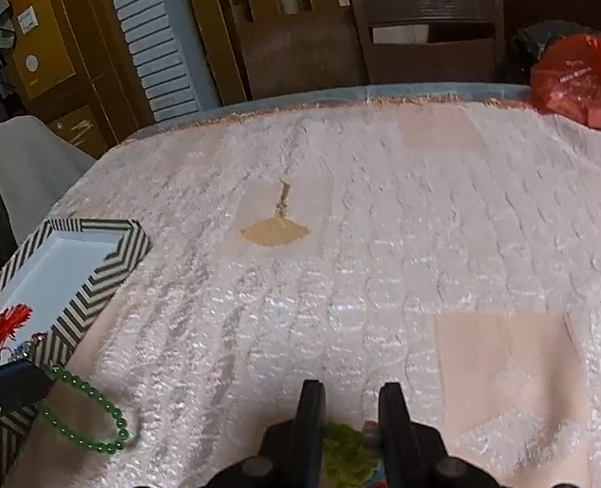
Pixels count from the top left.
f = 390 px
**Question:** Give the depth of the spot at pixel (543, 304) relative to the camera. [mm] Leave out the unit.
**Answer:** 238

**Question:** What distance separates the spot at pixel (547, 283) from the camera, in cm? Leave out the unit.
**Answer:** 25.2

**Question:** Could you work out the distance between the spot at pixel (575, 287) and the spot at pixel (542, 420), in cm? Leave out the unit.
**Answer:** 11.9

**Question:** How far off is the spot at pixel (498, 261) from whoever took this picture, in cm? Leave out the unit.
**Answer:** 28.2

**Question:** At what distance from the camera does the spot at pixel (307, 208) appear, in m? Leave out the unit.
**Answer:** 0.395

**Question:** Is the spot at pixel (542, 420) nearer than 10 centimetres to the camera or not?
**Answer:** No.

